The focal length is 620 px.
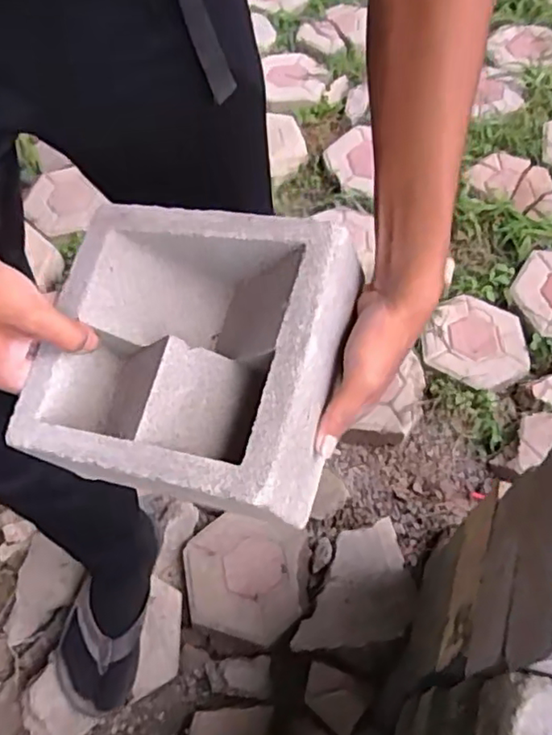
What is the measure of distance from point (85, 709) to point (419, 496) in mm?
599

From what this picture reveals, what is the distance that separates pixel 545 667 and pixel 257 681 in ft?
1.789

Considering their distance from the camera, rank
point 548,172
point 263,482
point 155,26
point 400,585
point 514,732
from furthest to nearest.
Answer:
point 548,172, point 400,585, point 155,26, point 514,732, point 263,482

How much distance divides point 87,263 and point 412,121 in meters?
0.251

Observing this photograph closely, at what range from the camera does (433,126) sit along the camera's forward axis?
0.399 meters

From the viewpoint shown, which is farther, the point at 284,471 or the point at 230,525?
the point at 230,525

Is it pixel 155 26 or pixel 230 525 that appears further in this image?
pixel 230 525

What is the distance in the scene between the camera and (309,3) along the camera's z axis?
5.786 ft

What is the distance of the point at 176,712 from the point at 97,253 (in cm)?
69.5

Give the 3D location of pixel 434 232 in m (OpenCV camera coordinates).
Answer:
(0.107, -0.090, 0.421)

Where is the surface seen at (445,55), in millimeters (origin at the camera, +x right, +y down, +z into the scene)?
(104, -189, 389)

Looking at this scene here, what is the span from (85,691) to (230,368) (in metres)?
0.601

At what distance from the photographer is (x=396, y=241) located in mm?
432

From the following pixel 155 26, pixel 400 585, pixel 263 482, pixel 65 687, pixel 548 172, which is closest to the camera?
pixel 263 482

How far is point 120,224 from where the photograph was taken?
486mm

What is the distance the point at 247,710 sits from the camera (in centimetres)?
81.0

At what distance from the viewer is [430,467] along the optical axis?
1070 mm

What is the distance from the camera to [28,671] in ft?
2.937

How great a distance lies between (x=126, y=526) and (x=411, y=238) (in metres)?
0.533

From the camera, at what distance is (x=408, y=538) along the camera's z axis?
997mm

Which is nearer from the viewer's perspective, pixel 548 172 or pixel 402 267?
pixel 402 267

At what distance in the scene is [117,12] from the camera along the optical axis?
1.630 ft

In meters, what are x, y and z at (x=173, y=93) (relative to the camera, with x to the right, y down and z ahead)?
(-0.086, -0.230, 0.546)
